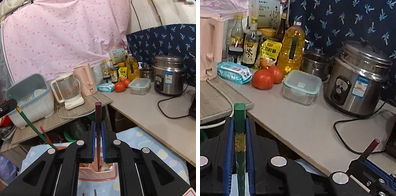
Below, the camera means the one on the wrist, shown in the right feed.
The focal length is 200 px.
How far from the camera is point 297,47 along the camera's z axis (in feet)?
2.885

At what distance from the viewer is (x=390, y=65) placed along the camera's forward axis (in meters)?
0.733

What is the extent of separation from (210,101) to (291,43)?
1.480 feet

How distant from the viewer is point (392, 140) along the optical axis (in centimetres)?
64.1

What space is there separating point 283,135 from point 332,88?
1.007ft

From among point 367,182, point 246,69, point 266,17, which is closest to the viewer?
point 367,182

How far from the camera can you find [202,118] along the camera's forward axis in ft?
1.648

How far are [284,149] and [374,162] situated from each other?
0.297 metres

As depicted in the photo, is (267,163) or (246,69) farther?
(246,69)

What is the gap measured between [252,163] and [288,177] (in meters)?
0.019

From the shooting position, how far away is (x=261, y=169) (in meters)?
0.084

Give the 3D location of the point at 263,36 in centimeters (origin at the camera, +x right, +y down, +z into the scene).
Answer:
(-17.0, -31.4, 98.1)

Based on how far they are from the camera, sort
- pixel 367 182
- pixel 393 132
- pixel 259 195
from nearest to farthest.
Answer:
1. pixel 259 195
2. pixel 367 182
3. pixel 393 132

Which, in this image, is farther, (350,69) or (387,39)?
(387,39)

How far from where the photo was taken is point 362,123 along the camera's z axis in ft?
2.567

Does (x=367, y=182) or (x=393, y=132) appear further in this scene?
(x=393, y=132)

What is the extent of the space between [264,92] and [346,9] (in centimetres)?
60.6

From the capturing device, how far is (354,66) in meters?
0.731

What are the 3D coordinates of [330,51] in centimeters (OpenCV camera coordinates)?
(19.3, -25.7, 111.5)

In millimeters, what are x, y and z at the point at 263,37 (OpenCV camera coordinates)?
(-170, -307, 970)

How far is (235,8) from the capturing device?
34.72 inches

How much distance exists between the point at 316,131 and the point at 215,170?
1.961 feet

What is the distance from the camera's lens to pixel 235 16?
90.7 centimetres
